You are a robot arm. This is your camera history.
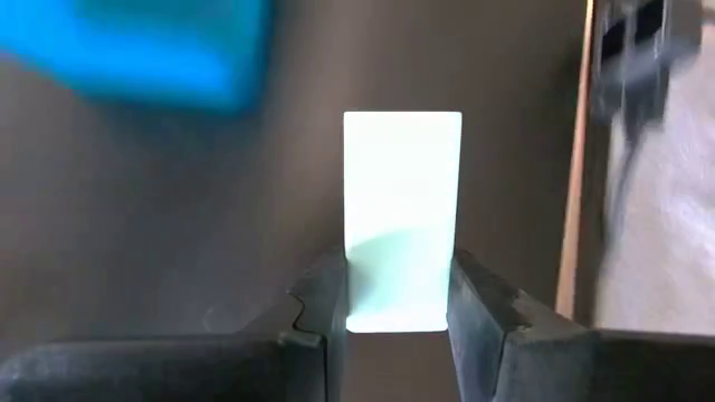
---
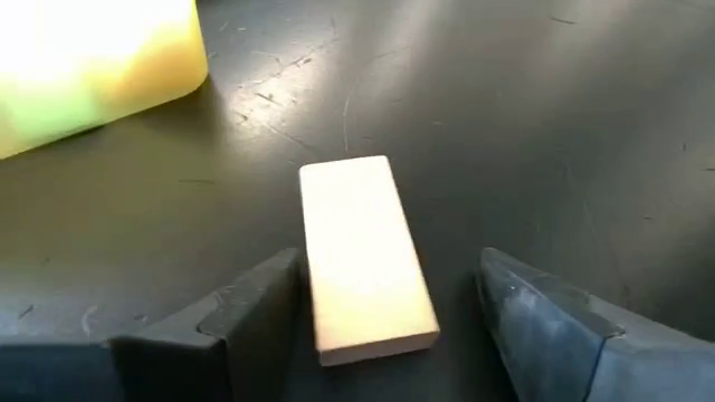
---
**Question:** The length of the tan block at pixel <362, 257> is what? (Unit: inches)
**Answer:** 2.3

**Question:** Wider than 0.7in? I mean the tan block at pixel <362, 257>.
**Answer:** Yes.

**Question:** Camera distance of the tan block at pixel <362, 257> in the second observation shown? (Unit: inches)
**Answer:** 3.7

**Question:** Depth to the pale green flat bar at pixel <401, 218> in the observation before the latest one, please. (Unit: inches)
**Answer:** 3.6

